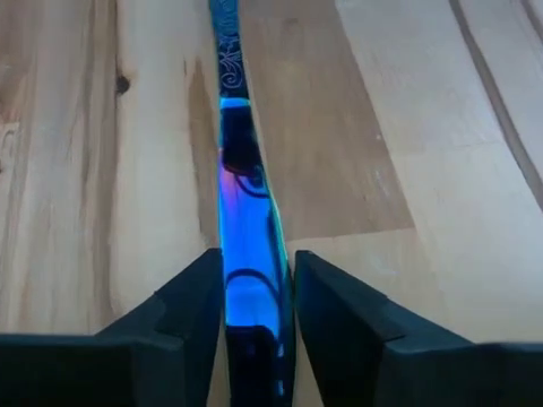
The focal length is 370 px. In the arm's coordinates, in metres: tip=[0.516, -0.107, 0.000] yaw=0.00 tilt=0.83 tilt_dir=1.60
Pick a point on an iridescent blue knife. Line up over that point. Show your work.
Iridescent blue knife: at (242, 226)
Going straight down, the gripper lands at: (256, 271)
Gap right in the picture ≈ -0.004 m
Gap up in the picture ≈ 0.012 m
Picture right, in the arm's axes = (cos(yaw), sin(yaw)) = (cos(0.00), sin(0.00)) = (1.000, 0.000)
Picture up, in the arm's axes = (-sin(yaw), cos(yaw)) = (0.000, 1.000)
Move = gap right × picture right + gap up × picture up = -0.004 × (1.000, 0.000) + 0.012 × (0.000, 1.000) = (-0.004, 0.012) m
Goal = tip + move = (0.516, -0.107) + (-0.004, 0.012) = (0.512, -0.095) m
Distance to move = √((-0.004)² + 0.012²) = 0.013 m
Lined up already (within 0.02 m)? 0.013 < 0.02, so yes
